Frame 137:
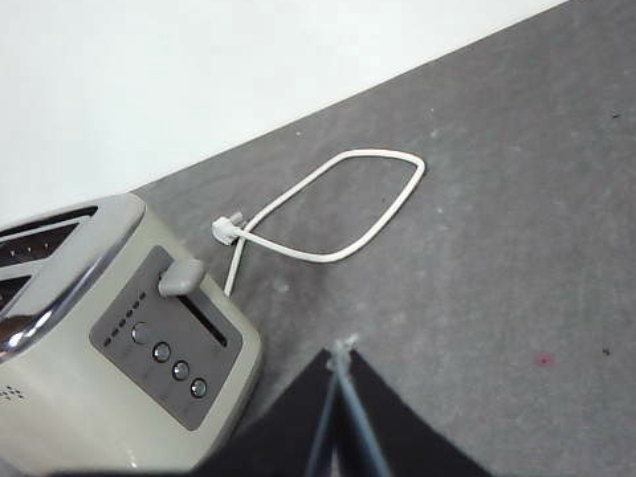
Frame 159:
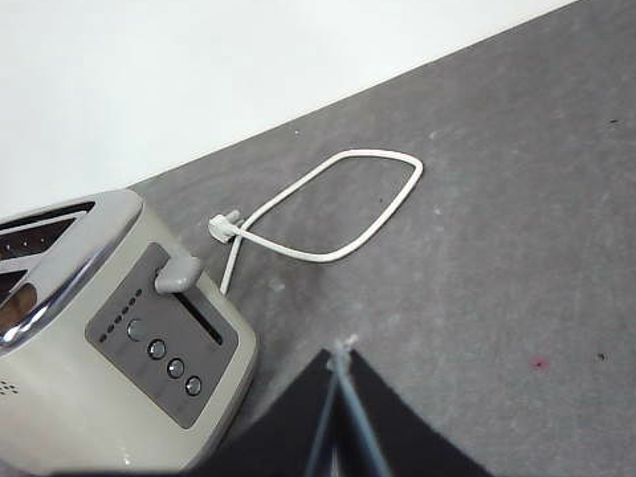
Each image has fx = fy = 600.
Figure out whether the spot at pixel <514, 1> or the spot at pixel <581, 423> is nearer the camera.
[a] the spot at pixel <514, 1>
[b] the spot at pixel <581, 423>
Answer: b
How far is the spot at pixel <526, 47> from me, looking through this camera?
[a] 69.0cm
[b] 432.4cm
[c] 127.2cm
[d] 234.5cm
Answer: a
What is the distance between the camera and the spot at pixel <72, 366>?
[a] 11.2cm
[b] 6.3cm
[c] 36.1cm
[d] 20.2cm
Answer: c
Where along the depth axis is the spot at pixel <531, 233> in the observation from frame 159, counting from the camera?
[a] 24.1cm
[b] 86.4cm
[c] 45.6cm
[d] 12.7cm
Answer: c
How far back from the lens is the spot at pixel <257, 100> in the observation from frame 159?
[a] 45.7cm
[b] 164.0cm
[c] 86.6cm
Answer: c
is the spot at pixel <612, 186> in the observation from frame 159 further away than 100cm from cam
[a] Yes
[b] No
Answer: b
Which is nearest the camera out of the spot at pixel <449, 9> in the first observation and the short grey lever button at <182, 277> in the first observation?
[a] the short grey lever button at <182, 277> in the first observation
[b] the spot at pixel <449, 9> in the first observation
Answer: a
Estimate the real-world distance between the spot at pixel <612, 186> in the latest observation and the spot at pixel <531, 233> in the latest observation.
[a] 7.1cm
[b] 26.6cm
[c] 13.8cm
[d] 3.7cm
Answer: a
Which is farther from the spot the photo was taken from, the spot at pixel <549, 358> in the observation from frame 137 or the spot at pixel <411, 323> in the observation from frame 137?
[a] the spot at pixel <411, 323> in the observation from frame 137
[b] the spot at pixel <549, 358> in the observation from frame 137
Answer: a
